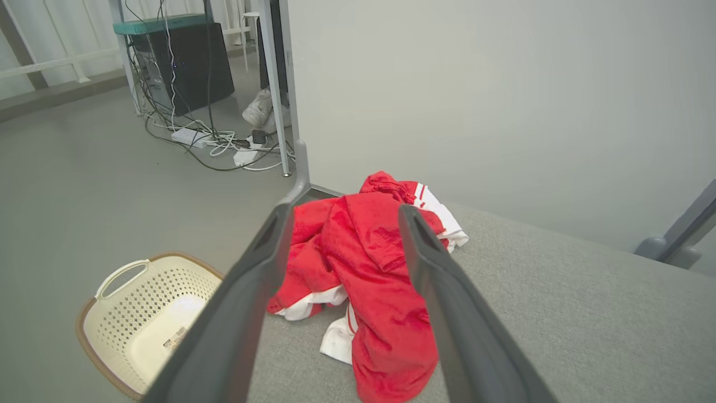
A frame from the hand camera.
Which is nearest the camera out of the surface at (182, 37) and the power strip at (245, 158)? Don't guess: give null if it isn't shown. The power strip at (245, 158), it seems.
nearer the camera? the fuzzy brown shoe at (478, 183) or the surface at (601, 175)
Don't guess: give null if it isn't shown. null
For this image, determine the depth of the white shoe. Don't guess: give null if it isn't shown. Close to 1.408 m.
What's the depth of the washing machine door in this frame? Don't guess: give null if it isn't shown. null
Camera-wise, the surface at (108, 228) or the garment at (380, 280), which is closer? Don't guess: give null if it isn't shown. The garment at (380, 280) is nearer the lens.
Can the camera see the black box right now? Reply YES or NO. YES
